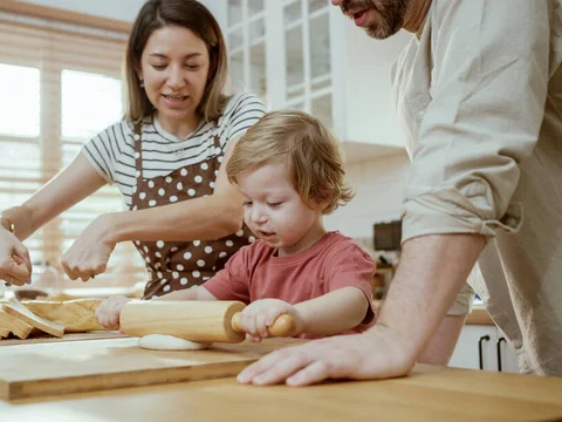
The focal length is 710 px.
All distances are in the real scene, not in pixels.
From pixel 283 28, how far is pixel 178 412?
312 centimetres

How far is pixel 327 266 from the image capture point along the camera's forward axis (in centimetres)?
113

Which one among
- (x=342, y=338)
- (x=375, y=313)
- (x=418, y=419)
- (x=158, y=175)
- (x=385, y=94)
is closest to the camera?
(x=418, y=419)

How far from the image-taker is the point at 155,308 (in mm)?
910

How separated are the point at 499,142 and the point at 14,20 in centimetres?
330

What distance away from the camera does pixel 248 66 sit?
12.1ft

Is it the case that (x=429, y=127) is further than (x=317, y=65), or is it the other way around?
(x=317, y=65)

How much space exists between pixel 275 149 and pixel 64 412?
692mm

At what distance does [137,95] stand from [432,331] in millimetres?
1118

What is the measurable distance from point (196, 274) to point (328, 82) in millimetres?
1978

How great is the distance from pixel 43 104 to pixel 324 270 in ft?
9.37

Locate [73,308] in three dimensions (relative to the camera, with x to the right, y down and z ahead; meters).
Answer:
(-0.35, 0.17, 1.20)

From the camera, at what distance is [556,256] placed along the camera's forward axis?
926 mm

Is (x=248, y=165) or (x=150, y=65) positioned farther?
(x=150, y=65)

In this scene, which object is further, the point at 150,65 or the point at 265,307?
the point at 150,65

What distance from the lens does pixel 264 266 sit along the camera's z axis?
49.0 inches

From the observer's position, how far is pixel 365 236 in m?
3.65

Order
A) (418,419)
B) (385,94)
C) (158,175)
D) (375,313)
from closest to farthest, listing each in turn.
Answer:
(418,419), (375,313), (158,175), (385,94)

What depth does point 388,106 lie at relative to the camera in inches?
131

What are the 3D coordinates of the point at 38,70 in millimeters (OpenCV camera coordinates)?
(-1233, -710, 3588)

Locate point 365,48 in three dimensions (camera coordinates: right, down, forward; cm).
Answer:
(38, -72, 320)

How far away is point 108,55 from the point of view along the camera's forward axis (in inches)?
151

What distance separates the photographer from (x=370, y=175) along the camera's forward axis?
366 cm
